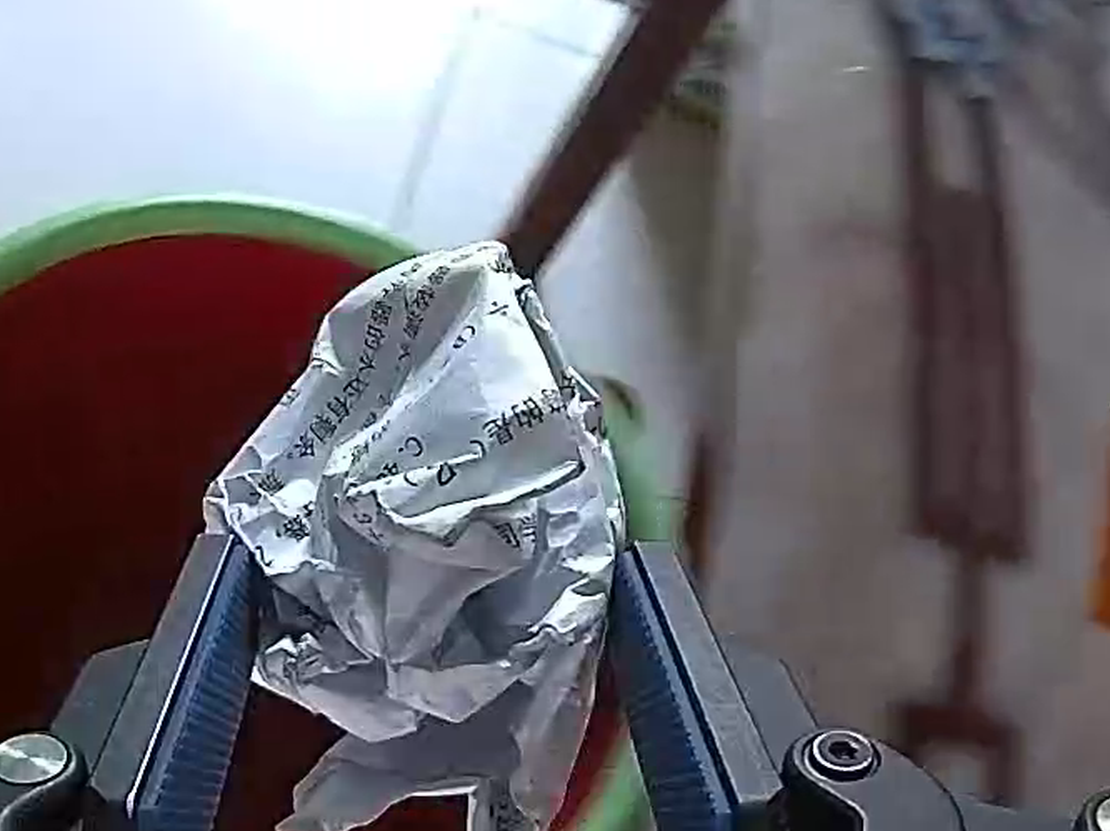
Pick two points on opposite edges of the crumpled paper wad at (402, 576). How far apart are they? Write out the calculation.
Actual size ≈ 3.9 cm
Edges: (277, 606), (623, 525)
Apparent size = sqrt((623 - 277)^2 + (606 - 525)^2) = 355 px
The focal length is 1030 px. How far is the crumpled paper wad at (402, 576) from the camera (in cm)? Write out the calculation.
Depth = focal length * actual size / apparent size = 1030 * 3.9 / 355 = 11.3 cm
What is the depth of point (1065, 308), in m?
0.286
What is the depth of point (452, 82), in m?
1.285
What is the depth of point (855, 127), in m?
0.303
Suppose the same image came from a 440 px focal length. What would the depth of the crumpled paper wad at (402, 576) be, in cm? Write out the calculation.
Depth = focal length * actual size / apparent size = 440 * 3.9 / 355 = 4.8 cm
